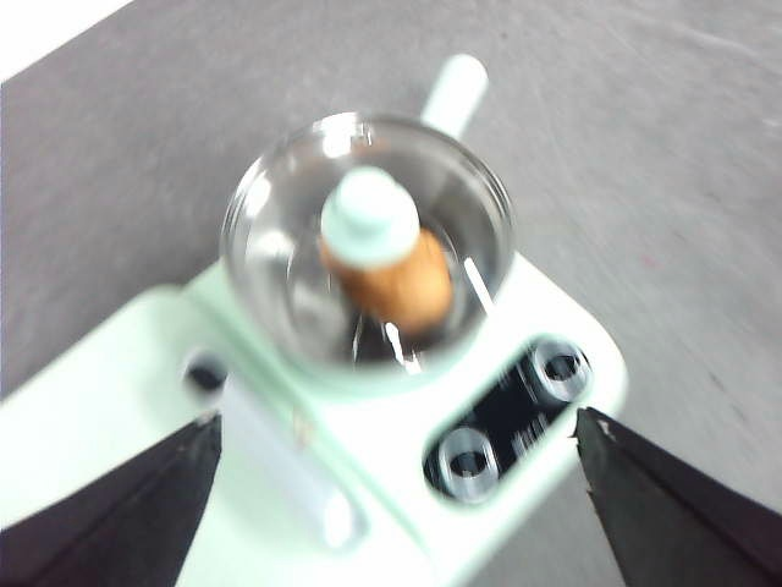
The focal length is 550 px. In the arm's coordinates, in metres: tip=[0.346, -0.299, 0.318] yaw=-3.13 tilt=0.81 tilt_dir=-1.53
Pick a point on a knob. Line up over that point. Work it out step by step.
Knob: at (367, 218)
Where the gripper would land: (415, 515)
Offset right in the picture ~ -0.020 m
Offset up in the picture ~ 0.121 m
Picture right, in the arm's axes = (cos(yaw), sin(yaw)) = (cos(-3.13), sin(-3.13)) = (-1.000, -0.012)
Picture up, in the arm's axes = (-sin(yaw), cos(yaw)) = (0.012, -1.000)
Move = offset right * picture right + offset up * picture up = -0.020 * (-1.000, -0.012) + 0.121 * (0.012, -1.000) = (0.021, -0.121) m
New position = tip + move = (0.346, -0.299) + (0.021, -0.121) = (0.367, -0.420) m
Distance to move = sqrt(0.021**2 + (-0.121)**2) = 0.123 m
Lined up before moving (within 0.02 m)? 0.123 >= 0.02, so no
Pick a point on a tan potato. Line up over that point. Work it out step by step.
Tan potato: at (403, 283)
Where the gripper would land: (415, 515)
Offset right in the picture ~ -0.003 m
Offset up in the picture ~ 0.109 m
Picture right, in the arm's axes = (cos(yaw), sin(yaw)) = (cos(-3.13), sin(-3.13)) = (-1.000, -0.012)
Picture up, in the arm's axes = (-sin(yaw), cos(yaw)) = (0.012, -1.000)
Move = offset right * picture right + offset up * picture up = -0.003 * (-1.000, -0.012) + 0.109 * (0.012, -1.000) = (0.004, -0.109) m
New position = tip + move = (0.346, -0.299) + (0.004, -0.109) = (0.350, -0.408) m
Distance to move = sqrt(0.004**2 + (-0.109)**2) = 0.109 m
Lined up before moving (within 0.02 m)? 0.109 >= 0.02, so no
